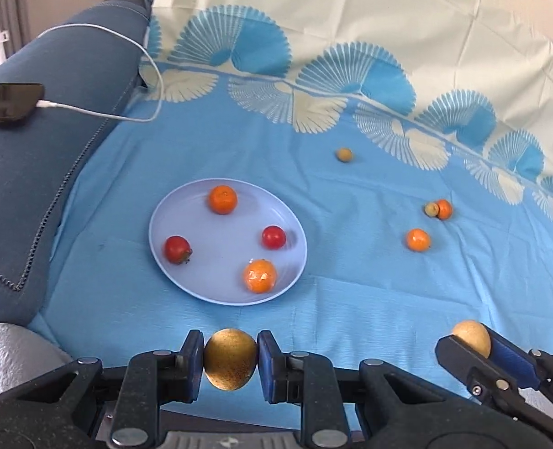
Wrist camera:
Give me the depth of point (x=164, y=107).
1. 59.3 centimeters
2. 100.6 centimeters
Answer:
1
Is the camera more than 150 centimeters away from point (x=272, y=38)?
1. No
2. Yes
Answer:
1
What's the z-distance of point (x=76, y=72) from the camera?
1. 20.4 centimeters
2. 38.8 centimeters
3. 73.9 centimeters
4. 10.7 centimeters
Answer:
2
